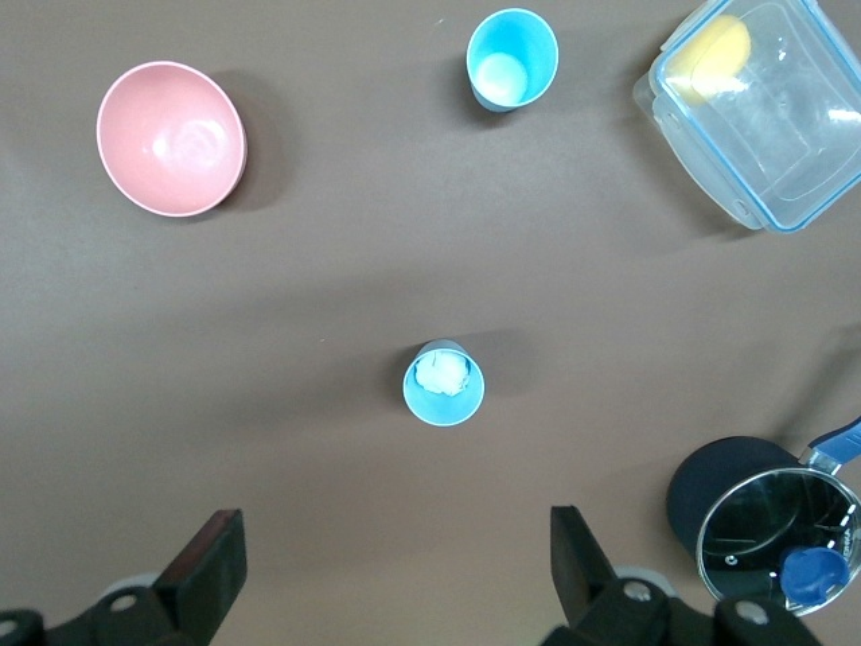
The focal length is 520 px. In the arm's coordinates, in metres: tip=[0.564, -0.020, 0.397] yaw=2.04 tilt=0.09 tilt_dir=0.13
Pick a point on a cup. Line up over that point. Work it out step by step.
Cup: pixel (444, 396)
Going straight down, the gripper lands at: (431, 305)
Error right in the picture ~ 0.014 m
Error up in the picture ~ -0.094 m
Picture right, in the arm's axes = (cos(yaw), sin(yaw)) = (cos(2.04), sin(2.04)) = (-0.452, 0.892)
Picture up, in the arm's axes = (-sin(yaw), cos(yaw)) = (-0.892, -0.452)
Move = error right * picture right + error up * picture up = 0.014 * (-0.452, 0.892) + (-0.094) * (-0.892, -0.452) = (0.078, 0.055) m
New position = tip + move = (0.564, -0.020) + (0.078, 0.055) = (0.642, 0.035) m
Length of the move = sqrt(0.078**2 + 0.055**2) = 0.095 m
Lined up to begin with (within 0.02 m)? 0.095 >= 0.02, so no
